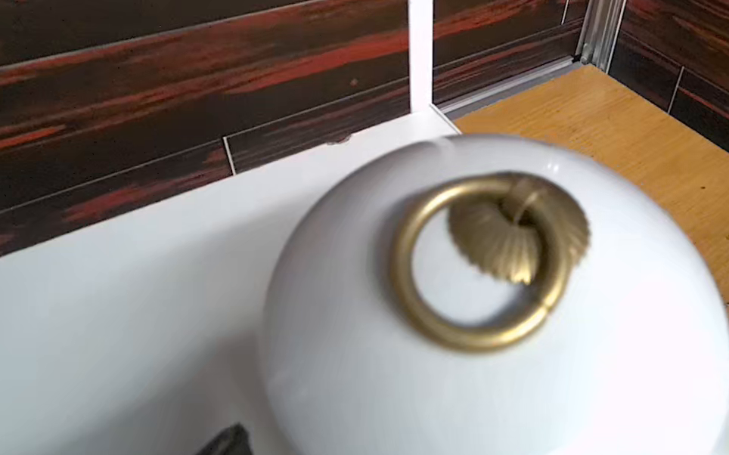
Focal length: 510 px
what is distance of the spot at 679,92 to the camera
580 millimeters
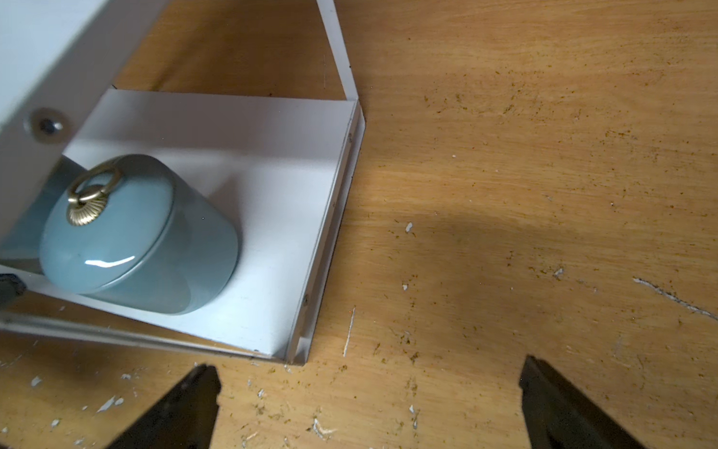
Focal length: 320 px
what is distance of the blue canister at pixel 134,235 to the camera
164 millimeters
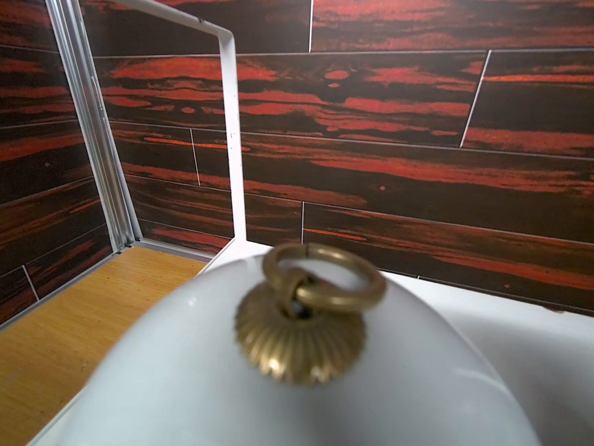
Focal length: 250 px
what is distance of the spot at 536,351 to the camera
155 millimeters
